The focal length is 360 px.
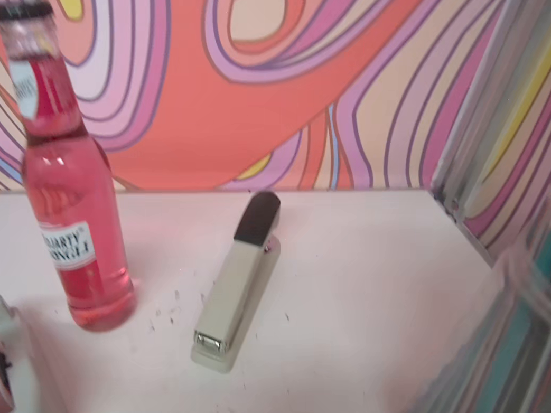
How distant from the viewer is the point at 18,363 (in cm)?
18.3

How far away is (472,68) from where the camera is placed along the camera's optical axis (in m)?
0.446

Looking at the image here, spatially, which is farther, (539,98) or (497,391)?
(539,98)

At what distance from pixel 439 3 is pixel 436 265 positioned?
246mm

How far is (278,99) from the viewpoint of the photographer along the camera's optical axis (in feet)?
1.413

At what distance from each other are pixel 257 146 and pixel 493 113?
10.67 inches

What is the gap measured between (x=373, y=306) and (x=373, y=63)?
0.249 meters

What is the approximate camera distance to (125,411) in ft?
0.717

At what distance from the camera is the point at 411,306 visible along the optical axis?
1.096 ft

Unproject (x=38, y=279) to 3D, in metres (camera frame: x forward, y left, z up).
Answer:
(0.294, 0.220, -0.062)

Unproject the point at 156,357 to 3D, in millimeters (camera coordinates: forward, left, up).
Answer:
(254, 92, -108)

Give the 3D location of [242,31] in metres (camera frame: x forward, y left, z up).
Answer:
(0.392, 0.039, 0.172)

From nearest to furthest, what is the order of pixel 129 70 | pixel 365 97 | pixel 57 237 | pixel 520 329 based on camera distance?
pixel 520 329 < pixel 57 237 < pixel 129 70 < pixel 365 97

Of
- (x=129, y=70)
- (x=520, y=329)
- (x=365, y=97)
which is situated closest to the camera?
(x=520, y=329)

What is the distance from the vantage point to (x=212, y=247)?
358mm

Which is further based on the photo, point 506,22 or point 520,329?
point 506,22

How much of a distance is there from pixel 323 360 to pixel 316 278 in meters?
0.084

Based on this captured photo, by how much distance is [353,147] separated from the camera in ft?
1.549

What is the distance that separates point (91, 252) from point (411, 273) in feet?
0.971

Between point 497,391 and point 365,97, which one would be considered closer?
point 497,391

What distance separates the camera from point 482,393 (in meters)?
0.168

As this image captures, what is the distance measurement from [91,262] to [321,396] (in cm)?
18.5

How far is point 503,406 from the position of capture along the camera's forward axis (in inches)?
6.28
